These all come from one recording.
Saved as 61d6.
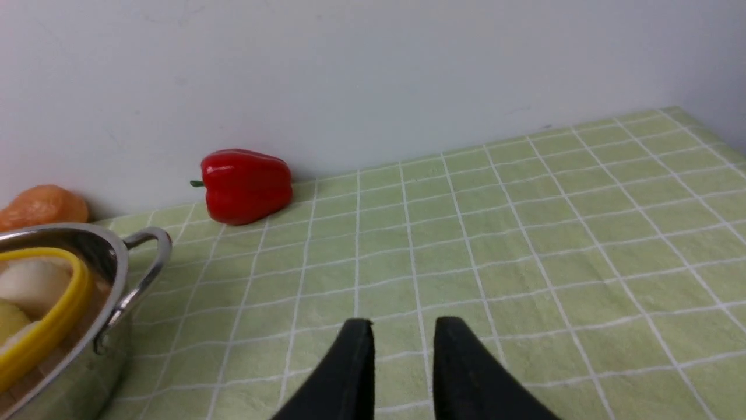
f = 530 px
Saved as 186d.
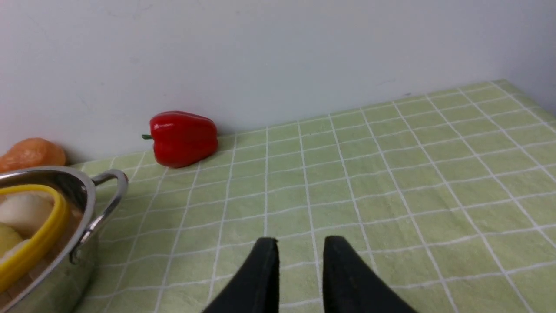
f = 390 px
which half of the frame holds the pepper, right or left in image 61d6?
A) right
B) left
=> B
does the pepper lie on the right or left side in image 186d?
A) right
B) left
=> B
